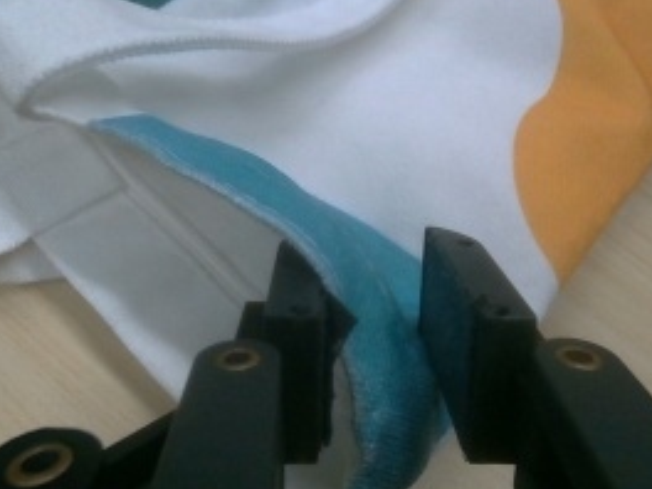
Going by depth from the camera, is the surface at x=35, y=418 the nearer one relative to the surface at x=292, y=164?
yep
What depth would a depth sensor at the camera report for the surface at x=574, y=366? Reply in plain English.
Depth: 0.068 m.
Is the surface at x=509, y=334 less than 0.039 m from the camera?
nope
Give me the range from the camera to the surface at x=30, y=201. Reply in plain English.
The surface at x=30, y=201 sits about 0.132 m away.
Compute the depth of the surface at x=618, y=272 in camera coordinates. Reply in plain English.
0.186 m.
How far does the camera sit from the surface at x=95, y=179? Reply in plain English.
Estimated at 0.138 m.
